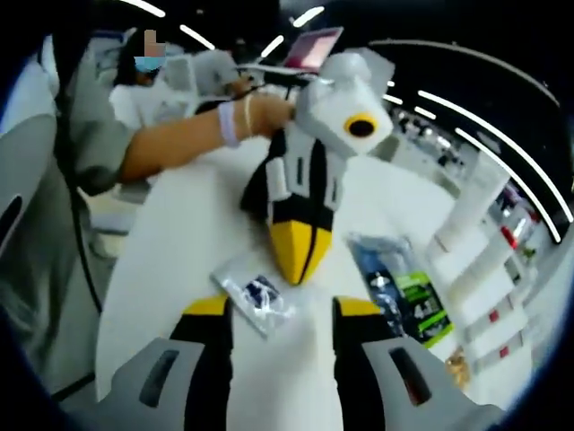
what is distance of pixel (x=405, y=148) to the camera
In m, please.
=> 2.18 meters
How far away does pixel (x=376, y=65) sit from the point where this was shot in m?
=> 2.91 meters
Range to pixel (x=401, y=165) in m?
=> 2.26 meters
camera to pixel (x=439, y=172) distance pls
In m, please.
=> 1.83 meters
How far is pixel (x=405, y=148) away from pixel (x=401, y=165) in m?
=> 0.27 meters
